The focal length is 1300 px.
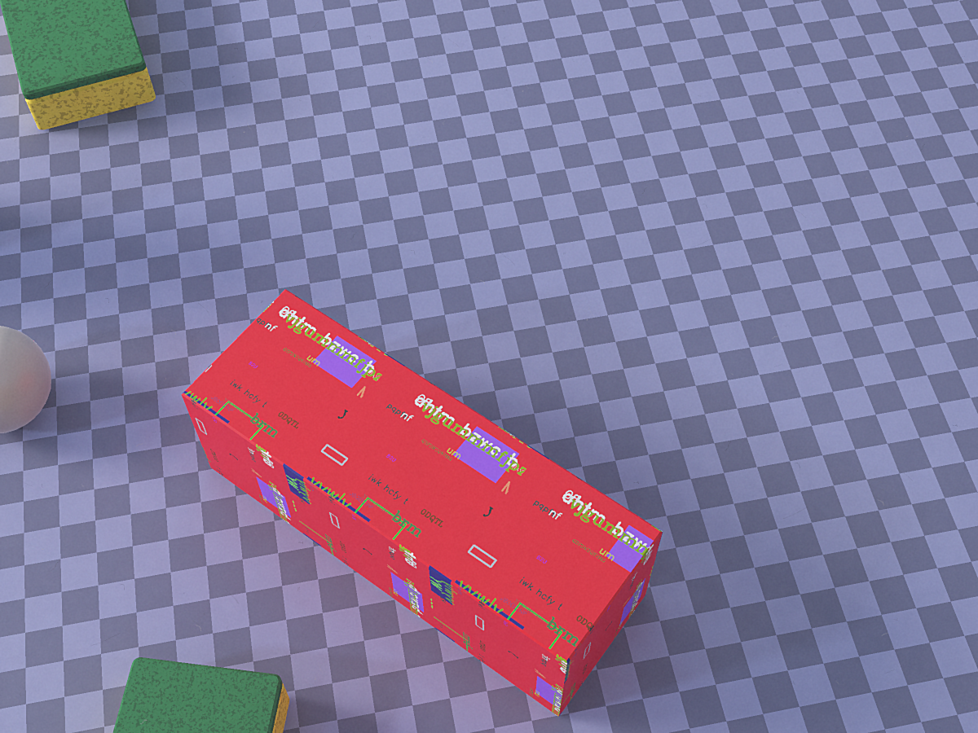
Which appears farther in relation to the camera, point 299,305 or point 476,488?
point 299,305

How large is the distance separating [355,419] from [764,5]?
0.38 metres

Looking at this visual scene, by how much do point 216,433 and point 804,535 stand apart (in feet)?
0.84

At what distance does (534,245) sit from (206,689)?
27.1 cm

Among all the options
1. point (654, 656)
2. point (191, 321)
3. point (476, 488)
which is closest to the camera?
point (476, 488)

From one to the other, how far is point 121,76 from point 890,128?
406mm

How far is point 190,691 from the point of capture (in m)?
0.51

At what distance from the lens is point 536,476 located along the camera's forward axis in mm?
511

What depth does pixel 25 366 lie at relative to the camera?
57.0cm

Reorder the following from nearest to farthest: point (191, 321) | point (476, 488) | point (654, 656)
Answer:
1. point (476, 488)
2. point (654, 656)
3. point (191, 321)

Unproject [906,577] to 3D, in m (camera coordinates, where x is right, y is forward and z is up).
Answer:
(0.180, 0.561, -0.091)

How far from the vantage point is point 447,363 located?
61.7cm

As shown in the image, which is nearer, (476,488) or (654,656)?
(476,488)

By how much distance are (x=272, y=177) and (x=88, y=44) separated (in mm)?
121

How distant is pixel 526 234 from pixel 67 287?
0.23m

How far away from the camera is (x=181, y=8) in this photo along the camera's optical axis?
73.9 centimetres

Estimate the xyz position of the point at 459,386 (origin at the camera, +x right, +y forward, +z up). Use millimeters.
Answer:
(-14, 610, -9)

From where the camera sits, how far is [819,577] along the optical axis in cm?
56.1

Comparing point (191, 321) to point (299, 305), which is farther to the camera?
point (191, 321)

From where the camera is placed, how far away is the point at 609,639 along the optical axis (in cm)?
53.4

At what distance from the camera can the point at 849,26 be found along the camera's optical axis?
732 mm

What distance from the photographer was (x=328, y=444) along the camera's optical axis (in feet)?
1.70

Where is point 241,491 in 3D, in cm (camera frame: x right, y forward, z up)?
(-11.0, 58.2, -5.6)
